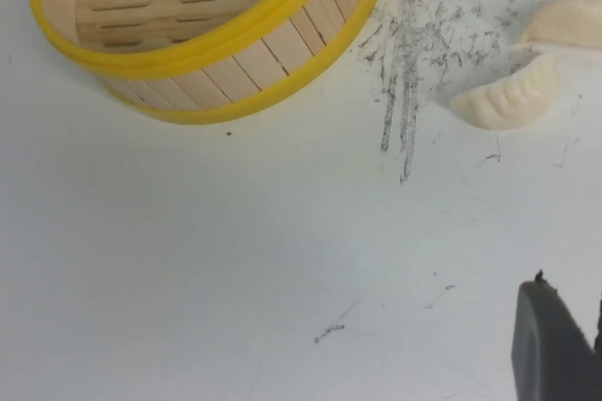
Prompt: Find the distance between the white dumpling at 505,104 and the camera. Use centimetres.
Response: 28.2

